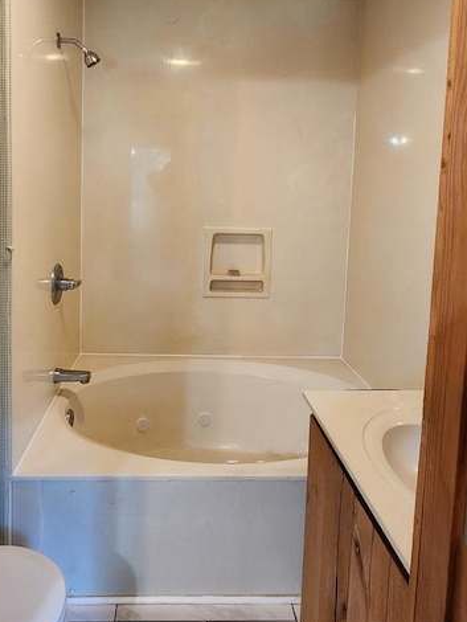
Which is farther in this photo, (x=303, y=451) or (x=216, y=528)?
(x=303, y=451)

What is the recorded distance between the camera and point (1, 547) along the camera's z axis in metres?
1.39

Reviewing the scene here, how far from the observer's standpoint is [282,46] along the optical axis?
2163mm

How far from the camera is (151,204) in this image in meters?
2.33

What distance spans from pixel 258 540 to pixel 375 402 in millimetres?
710

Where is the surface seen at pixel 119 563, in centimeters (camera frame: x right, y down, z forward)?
(-41, 84, 178)

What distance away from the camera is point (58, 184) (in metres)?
1.84

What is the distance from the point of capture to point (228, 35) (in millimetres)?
2105

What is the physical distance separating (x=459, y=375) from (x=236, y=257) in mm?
1967

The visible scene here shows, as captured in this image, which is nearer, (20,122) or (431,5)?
(20,122)

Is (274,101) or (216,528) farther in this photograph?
(274,101)

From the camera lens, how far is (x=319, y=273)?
2561 millimetres

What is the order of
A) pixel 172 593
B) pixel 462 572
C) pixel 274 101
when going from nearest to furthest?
pixel 462 572, pixel 172 593, pixel 274 101

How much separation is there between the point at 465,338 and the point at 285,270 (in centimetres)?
198

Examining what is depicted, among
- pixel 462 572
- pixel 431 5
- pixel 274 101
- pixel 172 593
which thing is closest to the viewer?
pixel 462 572

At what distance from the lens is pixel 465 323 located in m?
0.57

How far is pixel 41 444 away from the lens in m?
1.73

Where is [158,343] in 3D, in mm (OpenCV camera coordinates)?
(-428, 148, 2565)

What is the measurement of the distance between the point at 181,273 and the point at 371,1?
66.4 inches

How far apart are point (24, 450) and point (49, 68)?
55.0 inches

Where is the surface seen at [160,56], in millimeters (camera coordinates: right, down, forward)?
(-376, -1321, 2097)

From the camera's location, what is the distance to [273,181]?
2390 mm

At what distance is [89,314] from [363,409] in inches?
62.1
